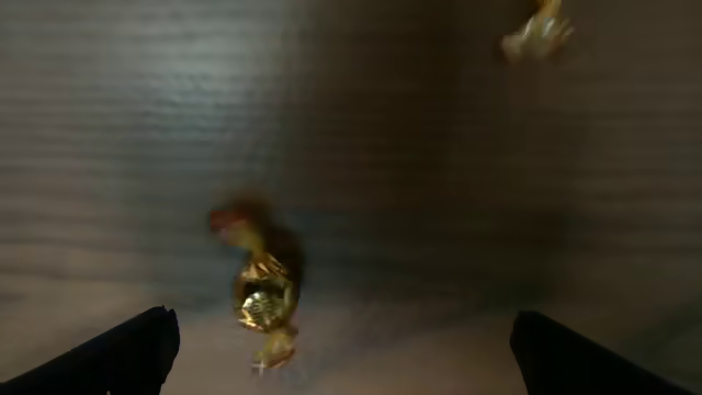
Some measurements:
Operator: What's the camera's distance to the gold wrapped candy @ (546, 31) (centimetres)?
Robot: 10.0cm
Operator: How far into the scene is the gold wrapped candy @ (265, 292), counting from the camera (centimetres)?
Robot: 10.8cm
